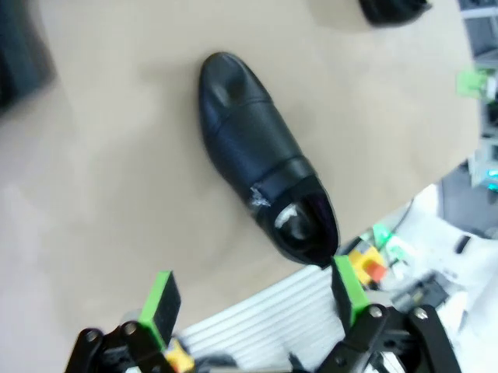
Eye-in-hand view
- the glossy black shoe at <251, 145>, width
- Probably around 8.4 cm.
